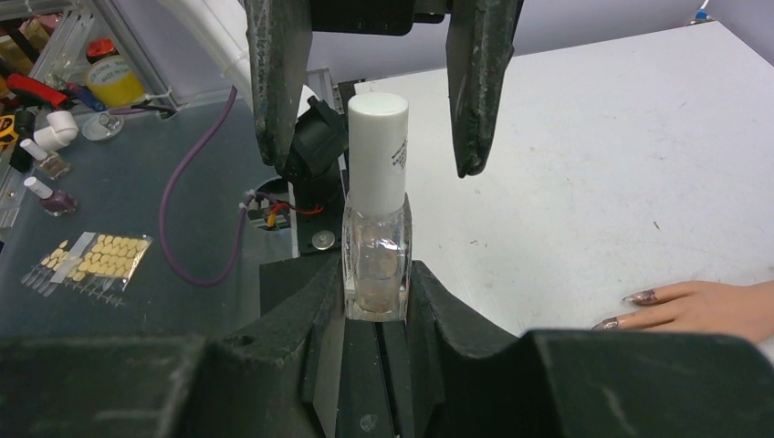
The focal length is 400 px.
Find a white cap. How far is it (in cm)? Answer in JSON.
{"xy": [377, 109], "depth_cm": 9.4}
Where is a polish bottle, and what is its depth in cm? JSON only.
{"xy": [49, 163], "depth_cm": 61.7}
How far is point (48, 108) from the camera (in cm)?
72.6
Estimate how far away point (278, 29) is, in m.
0.092
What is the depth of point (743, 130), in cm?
59.0
